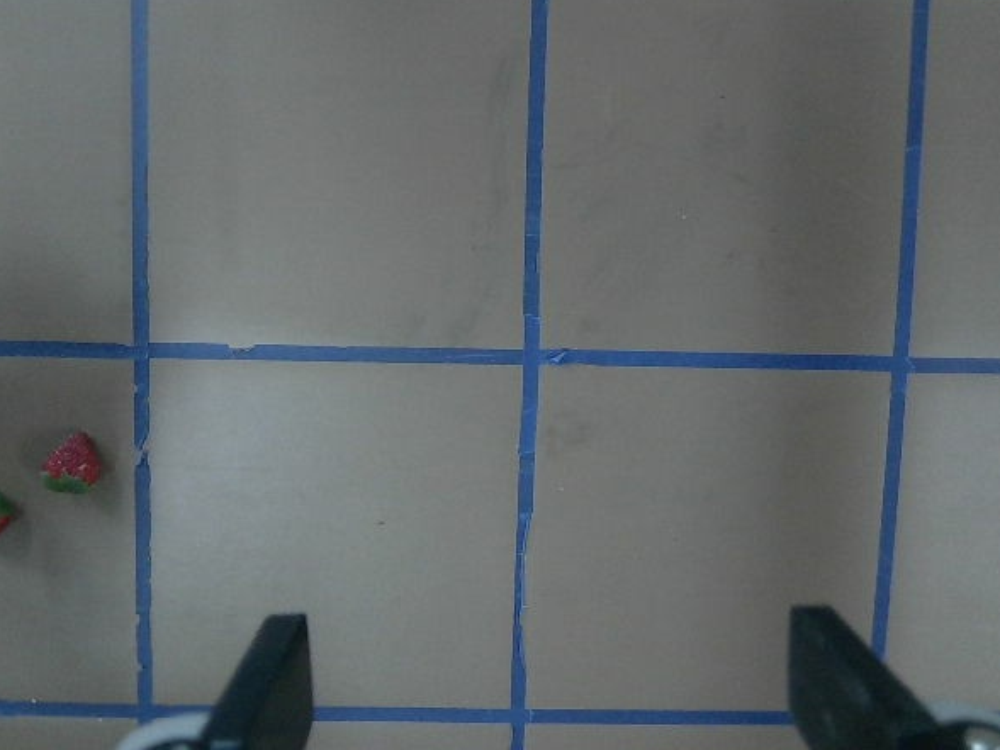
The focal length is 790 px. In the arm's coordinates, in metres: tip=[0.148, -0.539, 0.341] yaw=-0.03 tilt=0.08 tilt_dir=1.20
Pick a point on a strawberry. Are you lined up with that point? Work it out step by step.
Strawberry: pixel (72, 469)
Going straight down, the gripper lands at: (495, 424)
Offset right in the picture ≈ -0.256 m
Offset up in the picture ≈ -0.017 m
Picture right, in the arm's axes = (cos(yaw), sin(yaw)) = (cos(-0.03), sin(-0.03)) = (1.000, -0.030)
Picture up, in the arm's axes = (-sin(yaw), cos(yaw)) = (0.030, 1.000)
Move = offset right × picture right + offset up × picture up = -0.256 × (1.000, -0.030) + (-0.017) × (0.030, 1.000) = (-0.257, -0.009) m
Goal = tip + move = (0.148, -0.539) + (-0.257, -0.009) = (-0.109, -0.548) m
Length of the move = √((-0.257)² + (-0.009)²) = 0.257 m
Lined up (within 0.02 m)? 0.257 ≥ 0.02, so no
